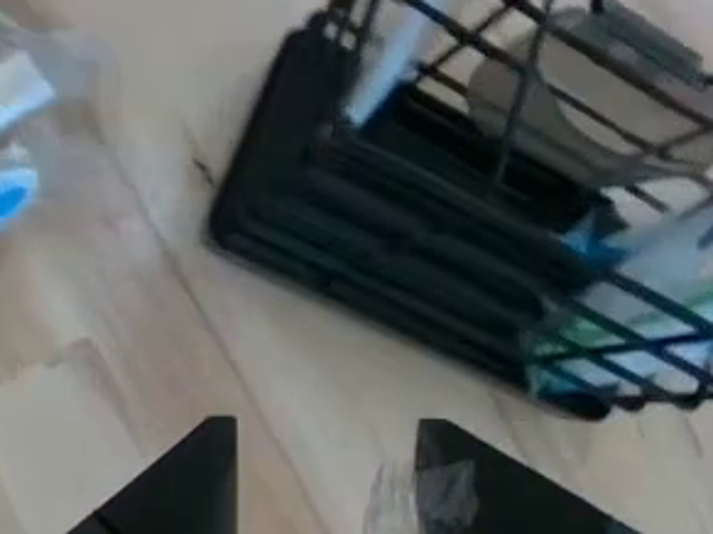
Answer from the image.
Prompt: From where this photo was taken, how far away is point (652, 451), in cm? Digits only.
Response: 31.5

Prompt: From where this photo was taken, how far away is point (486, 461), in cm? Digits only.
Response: 9.0

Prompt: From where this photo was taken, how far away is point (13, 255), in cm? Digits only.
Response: 22.7

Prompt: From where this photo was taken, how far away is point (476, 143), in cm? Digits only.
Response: 28.7

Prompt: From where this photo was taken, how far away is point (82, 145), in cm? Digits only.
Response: 24.2

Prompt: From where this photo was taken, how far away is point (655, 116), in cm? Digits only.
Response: 22.8

